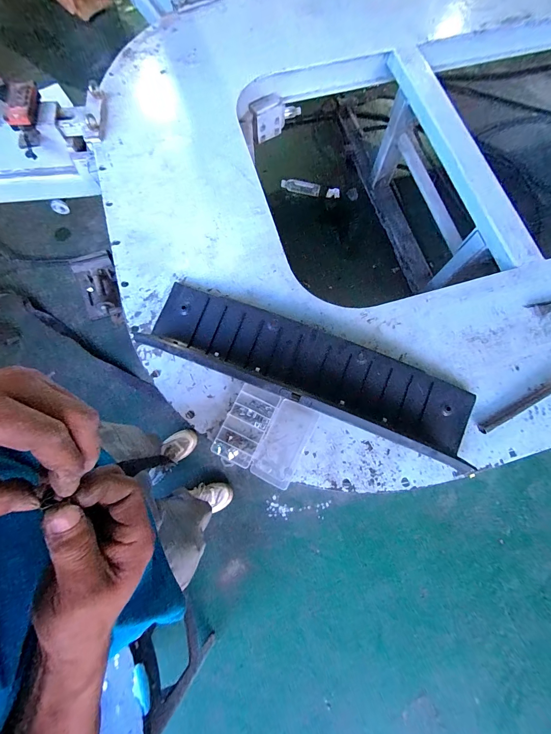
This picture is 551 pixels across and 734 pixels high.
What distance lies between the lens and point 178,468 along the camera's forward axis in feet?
4.016

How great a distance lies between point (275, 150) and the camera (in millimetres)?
1753

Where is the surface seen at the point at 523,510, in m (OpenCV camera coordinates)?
(1.082, 0.627, 1.304)

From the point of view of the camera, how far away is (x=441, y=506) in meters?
1.285

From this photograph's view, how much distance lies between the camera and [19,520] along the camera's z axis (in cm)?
25.3

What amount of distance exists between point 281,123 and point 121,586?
1.594 m

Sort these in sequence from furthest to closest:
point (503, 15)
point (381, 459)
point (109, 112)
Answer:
point (503, 15) > point (109, 112) > point (381, 459)

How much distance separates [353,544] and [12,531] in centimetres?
121.9

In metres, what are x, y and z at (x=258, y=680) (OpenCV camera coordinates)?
(-0.064, 1.180, 1.124)

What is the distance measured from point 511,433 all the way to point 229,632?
120.4 cm

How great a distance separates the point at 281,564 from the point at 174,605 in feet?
2.971

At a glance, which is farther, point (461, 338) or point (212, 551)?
point (212, 551)

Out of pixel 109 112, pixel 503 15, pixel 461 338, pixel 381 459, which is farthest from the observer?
pixel 503 15

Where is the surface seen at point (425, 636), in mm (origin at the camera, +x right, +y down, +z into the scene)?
(579, 1041, 1155)

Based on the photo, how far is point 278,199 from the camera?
5.501 ft

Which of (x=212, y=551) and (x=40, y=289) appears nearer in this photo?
(x=212, y=551)

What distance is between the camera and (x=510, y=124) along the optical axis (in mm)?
1956

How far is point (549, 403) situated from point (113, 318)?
164.0cm

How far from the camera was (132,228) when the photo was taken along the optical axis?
934mm

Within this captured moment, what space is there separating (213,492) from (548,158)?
2.805 meters

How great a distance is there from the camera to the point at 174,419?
128.2cm

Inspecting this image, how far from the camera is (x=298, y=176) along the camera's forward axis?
5.599ft
